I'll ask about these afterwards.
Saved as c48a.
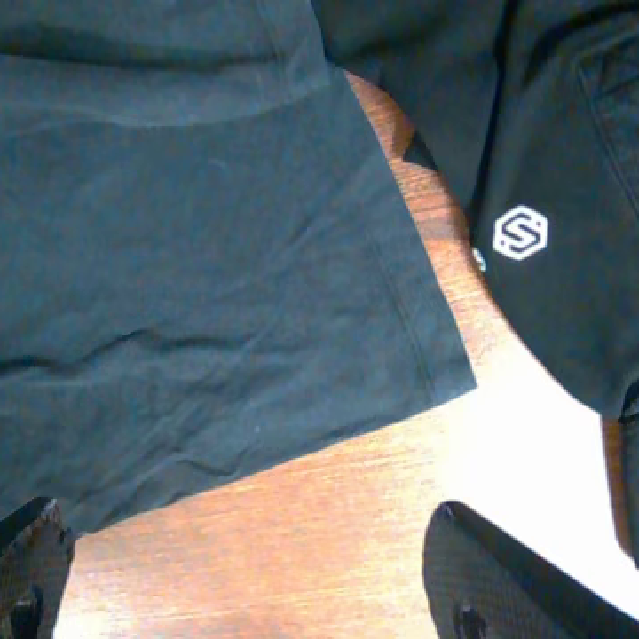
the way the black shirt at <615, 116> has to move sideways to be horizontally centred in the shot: left.
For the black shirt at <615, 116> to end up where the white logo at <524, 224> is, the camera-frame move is 2.7cm to the left, 4.1cm down and 2.1cm forward.
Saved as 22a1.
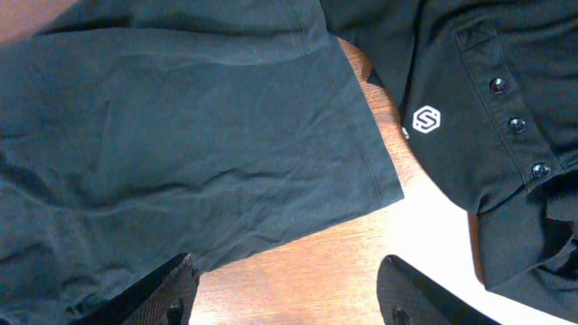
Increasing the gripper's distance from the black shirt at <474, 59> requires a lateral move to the left.
